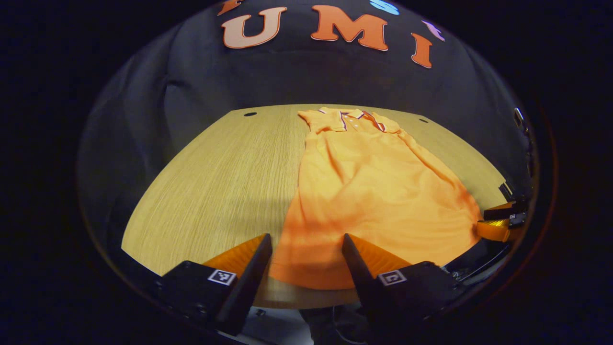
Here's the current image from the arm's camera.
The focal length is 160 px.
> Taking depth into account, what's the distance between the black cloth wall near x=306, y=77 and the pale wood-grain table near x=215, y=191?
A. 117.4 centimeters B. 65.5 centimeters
B. 65.5 centimeters
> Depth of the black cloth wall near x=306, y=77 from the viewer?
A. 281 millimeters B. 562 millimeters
B. 562 millimeters
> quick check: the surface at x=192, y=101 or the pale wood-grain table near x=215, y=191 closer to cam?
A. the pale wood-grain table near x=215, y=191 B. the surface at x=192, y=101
A. the pale wood-grain table near x=215, y=191
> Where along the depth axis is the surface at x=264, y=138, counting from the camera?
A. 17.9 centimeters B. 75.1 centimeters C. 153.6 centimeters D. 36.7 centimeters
D. 36.7 centimeters
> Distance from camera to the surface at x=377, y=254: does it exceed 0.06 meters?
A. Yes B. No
A. Yes
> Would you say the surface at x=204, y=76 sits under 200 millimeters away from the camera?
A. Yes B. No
B. No
